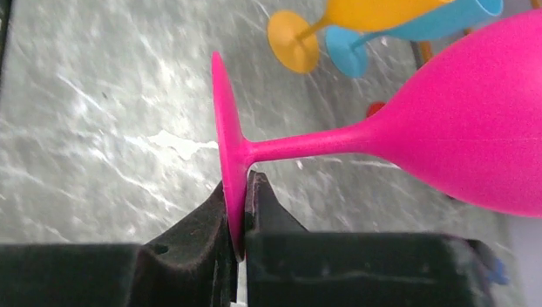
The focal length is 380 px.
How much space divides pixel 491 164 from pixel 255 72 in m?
0.28

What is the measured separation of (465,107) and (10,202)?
0.829 ft

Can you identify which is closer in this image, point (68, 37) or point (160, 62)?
point (68, 37)

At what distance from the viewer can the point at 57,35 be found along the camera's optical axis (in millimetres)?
266

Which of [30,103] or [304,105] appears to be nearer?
[30,103]

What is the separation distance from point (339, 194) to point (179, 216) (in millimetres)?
183

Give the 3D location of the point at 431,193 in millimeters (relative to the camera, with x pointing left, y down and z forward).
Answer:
(-217, 53, 518)

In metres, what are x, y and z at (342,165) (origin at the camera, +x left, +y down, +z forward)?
(-0.078, 0.013, 0.421)

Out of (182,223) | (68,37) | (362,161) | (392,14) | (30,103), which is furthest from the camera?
(362,161)

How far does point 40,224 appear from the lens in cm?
23.7

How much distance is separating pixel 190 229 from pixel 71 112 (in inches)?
8.48

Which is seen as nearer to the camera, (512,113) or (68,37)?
(512,113)

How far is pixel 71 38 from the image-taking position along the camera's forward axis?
0.27 m

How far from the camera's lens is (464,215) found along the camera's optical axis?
1.828 ft

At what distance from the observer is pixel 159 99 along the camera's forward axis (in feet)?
1.00

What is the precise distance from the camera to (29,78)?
0.819 ft

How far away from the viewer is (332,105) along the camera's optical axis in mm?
433

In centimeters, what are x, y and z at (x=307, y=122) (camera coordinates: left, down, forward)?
(-3.8, -3.3, 40.2)

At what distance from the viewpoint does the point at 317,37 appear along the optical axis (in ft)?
1.46

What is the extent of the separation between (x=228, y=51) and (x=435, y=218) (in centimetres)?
35.0

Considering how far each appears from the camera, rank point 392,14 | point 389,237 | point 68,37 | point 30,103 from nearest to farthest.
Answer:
point 389,237 < point 30,103 < point 68,37 < point 392,14

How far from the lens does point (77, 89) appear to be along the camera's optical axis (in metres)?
0.27

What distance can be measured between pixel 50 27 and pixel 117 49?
0.05 metres
